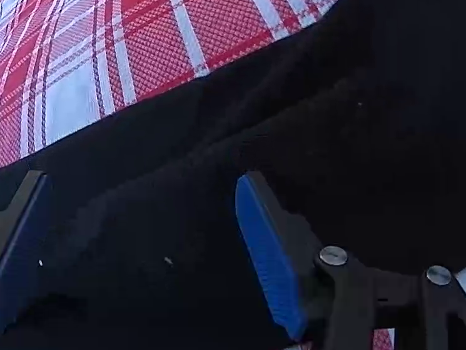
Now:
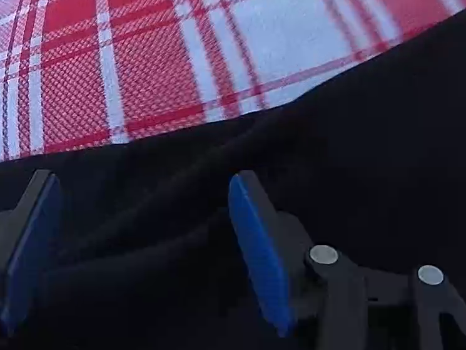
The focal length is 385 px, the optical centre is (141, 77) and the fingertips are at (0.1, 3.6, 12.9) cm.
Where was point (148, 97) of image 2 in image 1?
[222, 36]
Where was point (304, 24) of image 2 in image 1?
out of view
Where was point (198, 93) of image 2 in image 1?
[263, 22]
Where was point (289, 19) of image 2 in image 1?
out of view
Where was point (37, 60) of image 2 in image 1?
[120, 33]
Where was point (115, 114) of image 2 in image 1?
[195, 55]
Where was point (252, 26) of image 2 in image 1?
out of view
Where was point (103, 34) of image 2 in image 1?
out of view
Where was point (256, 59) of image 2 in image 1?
out of view
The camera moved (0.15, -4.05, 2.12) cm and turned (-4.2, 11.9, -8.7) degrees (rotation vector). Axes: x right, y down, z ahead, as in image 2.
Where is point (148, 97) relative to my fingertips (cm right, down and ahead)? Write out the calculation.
Same point in image 1: (222, 36)
Lens distortion: small
With the camera's turn undone = (222, 36) rotated by (4.2, -11.9, 8.7) degrees = (149, 15)
Parallax in y = 15 - 97 = -82 px
Pixels from centre = 15 - 77 = -62 px
Depth = (focal length * move down - pixels from centre * move ahead) / parallax = (385 * (-4.05) - (-62) * 2.12) / (-82) = (-1559.25 - (-131.44)) / (-82) = -1427.81 / (-82) = 17.4 cm
Right of the camera = (x - centre x) * depth / focal length = (148 - 141) * 17.4 / 385 = 0.3 cm
Down from the camera = (y - centre y) * depth / focal length = (97 - 77) * 17.4 / 385 = 0.9 cm
From the fingertips = (right, down, depth) - fingertips = (0.3, 0.9, 17.4) - (0.1, 3.6, 12.9) = (0.2, -2.7, 4.5) cm
Would closing now pinch that exact spot? no
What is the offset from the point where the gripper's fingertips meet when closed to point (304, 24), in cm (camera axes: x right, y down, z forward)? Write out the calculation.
Same point in image 1: out of view, so can't triangulate
Estimated depth: about 16.1 cm
Right of the camera: about 7.3 cm
Down from the camera: about -2.4 cm
From the fingertips = (right, down, depth) - fingertips = (7.3, -2.4, 16.1) - (0.1, 3.6, 12.9) = (7.2, -6.0, 3.2) cm
Would closing now pinch that exact spot? no
